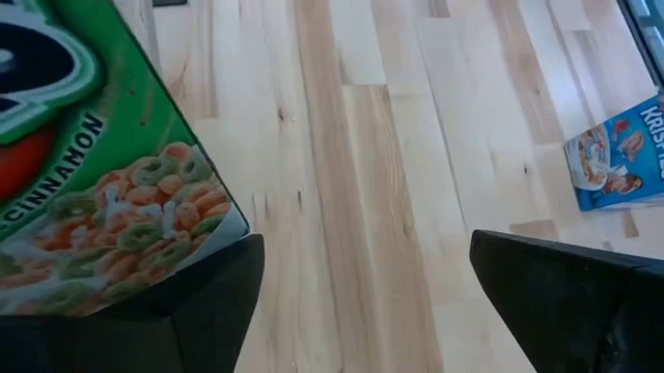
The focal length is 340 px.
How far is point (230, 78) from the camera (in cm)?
29.6
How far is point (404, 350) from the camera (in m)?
0.25
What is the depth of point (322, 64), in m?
0.32
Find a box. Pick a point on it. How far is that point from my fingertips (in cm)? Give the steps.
Where the fingertips would meet: at (366, 248), depth ≈ 11.0 cm
Box: at (614, 153), depth ≈ 28.3 cm
Ahead = object depth - fingertip depth = 28.3 - 11.0 = 17.3 cm
Right of the fingertips ≈ 22.8 cm
Down from the fingertips ≈ -5.0 cm
Total distance = √(ahead² + right² + down²) = √(17.3² + 22.8² + (-5.0)²) = 29.1 cm
